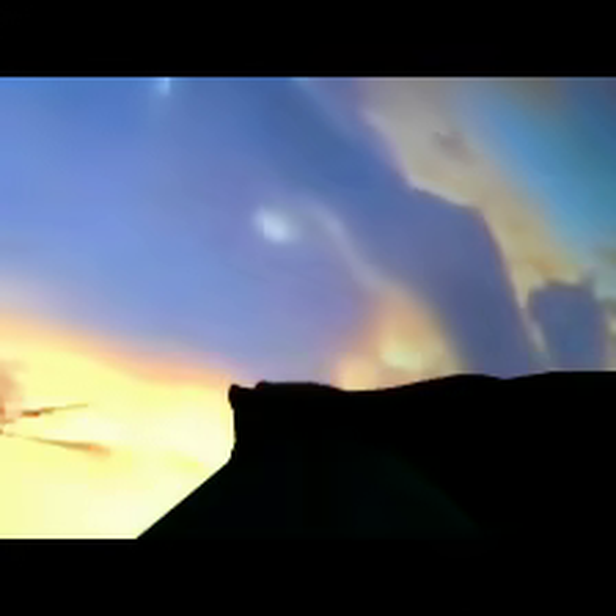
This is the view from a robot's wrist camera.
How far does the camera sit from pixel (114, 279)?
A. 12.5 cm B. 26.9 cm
B
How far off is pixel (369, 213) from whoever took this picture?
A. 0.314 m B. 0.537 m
A
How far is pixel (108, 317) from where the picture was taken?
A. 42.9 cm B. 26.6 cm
B
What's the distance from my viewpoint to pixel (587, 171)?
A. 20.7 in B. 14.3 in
B
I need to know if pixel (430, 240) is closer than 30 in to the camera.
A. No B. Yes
B
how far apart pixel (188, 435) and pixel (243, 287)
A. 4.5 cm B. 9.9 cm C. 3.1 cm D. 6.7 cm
D
